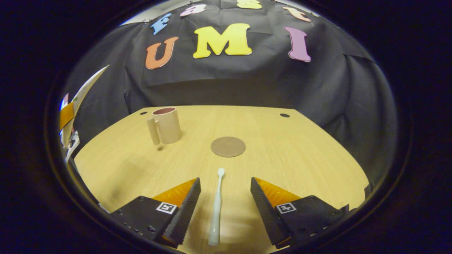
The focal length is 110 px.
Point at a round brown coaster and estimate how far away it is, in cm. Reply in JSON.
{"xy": [228, 146], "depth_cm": 29.4}
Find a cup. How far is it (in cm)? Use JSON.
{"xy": [164, 126], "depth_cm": 27.3}
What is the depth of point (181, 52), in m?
0.536
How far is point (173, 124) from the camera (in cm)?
29.1
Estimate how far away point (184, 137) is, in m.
0.343
